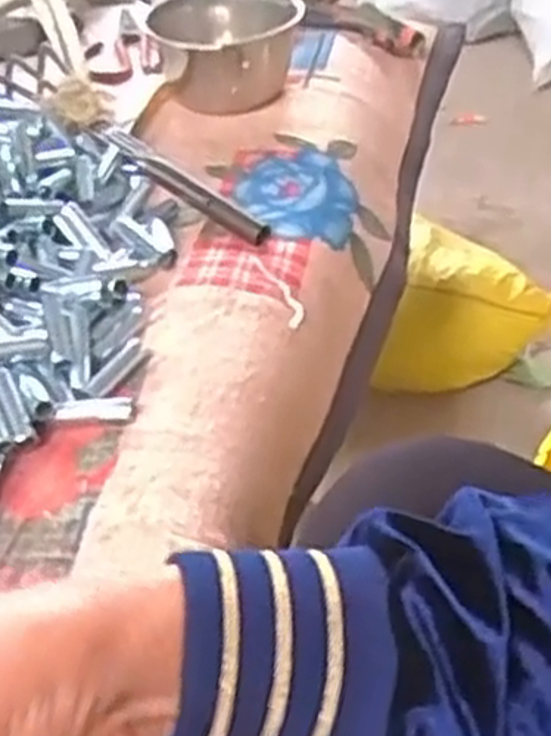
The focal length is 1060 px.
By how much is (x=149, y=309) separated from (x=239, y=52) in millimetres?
261

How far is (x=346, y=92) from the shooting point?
2.749 ft

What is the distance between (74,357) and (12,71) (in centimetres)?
33.6

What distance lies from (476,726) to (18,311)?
0.339 metres

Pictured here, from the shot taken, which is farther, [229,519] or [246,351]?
[246,351]

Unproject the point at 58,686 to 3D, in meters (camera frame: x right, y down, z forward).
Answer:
(-0.057, 0.083, 0.277)

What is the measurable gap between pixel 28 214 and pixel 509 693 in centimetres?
41.0

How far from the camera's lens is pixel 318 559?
33.0 cm

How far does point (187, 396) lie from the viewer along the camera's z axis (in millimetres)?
531

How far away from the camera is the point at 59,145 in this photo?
696mm

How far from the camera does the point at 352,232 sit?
28.17 inches

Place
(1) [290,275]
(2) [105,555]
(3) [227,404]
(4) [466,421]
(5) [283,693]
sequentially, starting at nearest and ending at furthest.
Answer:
(5) [283,693] → (2) [105,555] → (3) [227,404] → (1) [290,275] → (4) [466,421]

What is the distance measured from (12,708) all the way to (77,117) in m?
0.523

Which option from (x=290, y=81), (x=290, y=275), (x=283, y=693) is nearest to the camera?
(x=283, y=693)

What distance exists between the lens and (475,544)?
325 mm

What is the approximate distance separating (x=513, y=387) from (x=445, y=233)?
223 mm

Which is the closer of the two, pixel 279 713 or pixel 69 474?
pixel 279 713

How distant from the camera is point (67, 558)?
1.490 feet

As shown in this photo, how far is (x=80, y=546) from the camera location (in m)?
0.458

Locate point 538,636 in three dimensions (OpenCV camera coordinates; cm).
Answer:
(7.9, 8.1, 32.2)

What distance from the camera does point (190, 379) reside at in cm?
54.2

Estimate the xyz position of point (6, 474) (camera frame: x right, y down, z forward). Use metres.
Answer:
(-0.127, 0.050, 0.497)

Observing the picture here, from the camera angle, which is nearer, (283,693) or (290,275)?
(283,693)
